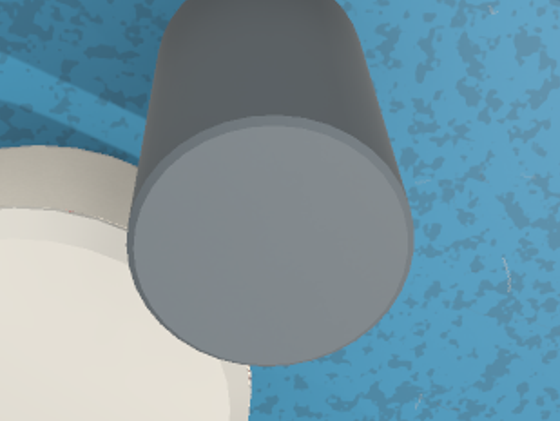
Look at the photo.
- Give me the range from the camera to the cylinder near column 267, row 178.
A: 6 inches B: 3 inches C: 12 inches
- A: 6 inches
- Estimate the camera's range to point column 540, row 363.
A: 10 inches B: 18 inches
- A: 10 inches
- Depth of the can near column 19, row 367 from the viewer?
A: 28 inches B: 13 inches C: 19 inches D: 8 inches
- D: 8 inches
